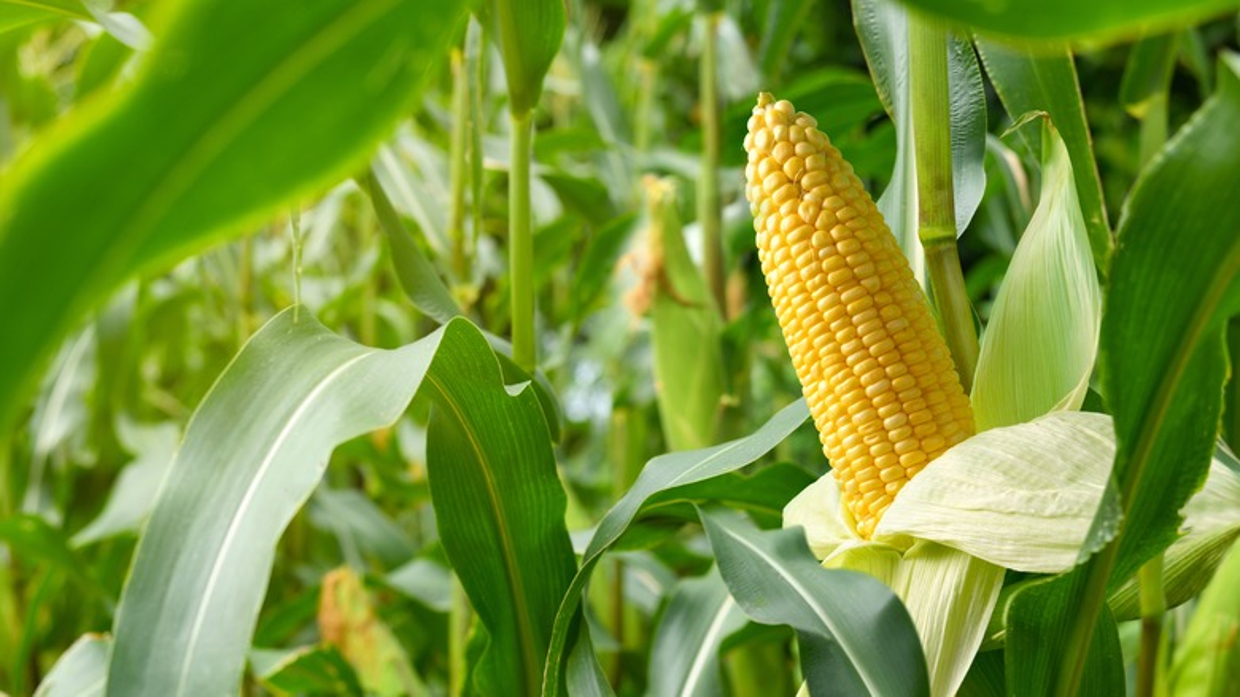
**Question:** I'm about to grab the corn cob located at (848, 315). How wide is it?
**Answer:** 5.9 cm, roughly.

**Question:** Guess how far the green stem located at (938, 191) is from the lens.
**Answer:** 64.1 cm or so.

**Question:** Estimate how far from the lens the long narrow leaf located at (1065, 113) is.
**Answer:** Roughly 67.0 cm from the viewpoint.

